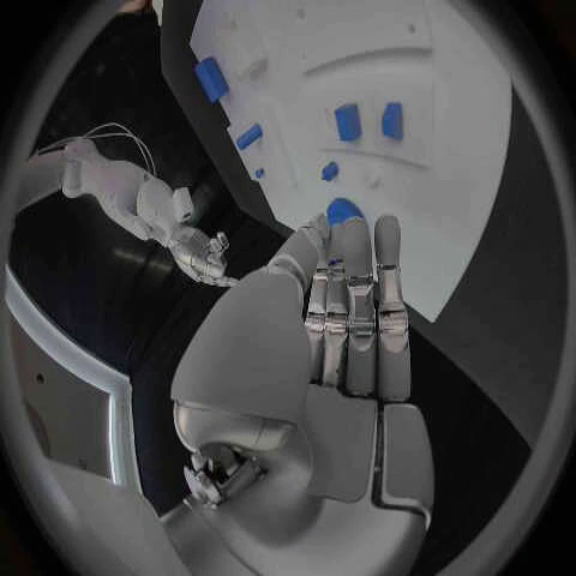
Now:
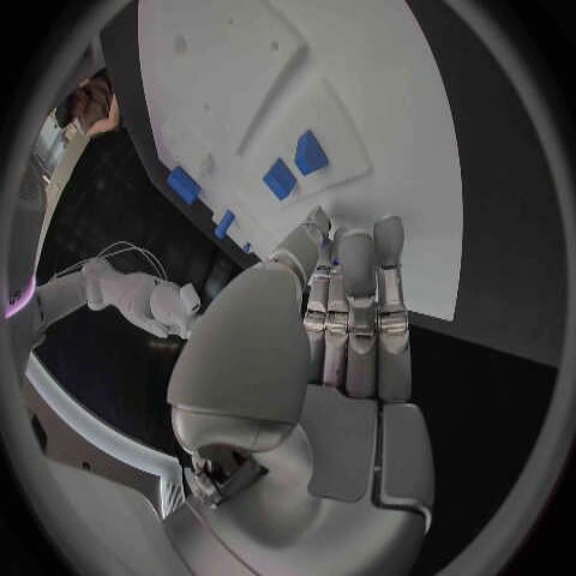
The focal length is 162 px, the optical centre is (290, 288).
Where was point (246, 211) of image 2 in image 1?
[279, 137]
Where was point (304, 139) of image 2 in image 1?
[392, 107]
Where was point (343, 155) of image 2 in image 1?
[417, 142]
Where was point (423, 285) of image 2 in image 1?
[422, 282]
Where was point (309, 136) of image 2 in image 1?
[397, 107]
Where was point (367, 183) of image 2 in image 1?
[421, 175]
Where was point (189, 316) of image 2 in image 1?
[177, 222]
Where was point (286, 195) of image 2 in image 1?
[350, 139]
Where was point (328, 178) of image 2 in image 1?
[392, 150]
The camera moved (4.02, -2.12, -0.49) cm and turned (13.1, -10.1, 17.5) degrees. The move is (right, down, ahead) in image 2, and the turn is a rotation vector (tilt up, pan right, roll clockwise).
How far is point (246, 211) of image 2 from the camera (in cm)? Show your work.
Match in image 1: (279, 137)
Lens distortion: too large to triangulate
Estimated depth: about 21.3 cm
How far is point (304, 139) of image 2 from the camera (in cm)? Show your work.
Match in image 1: (392, 107)
Lens distortion: too large to triangulate
Estimated depth: about 7.9 cm
